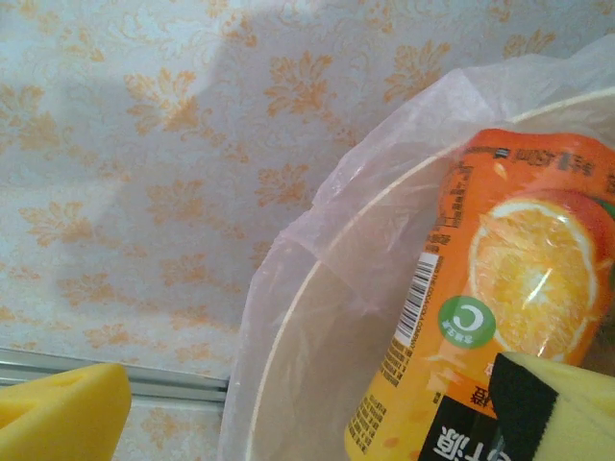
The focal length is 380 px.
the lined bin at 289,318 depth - 17.6 cm
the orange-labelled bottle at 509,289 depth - 12.5 cm
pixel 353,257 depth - 18.4 cm
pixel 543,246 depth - 12.4 cm
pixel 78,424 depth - 7.6 cm
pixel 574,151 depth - 12.8 cm
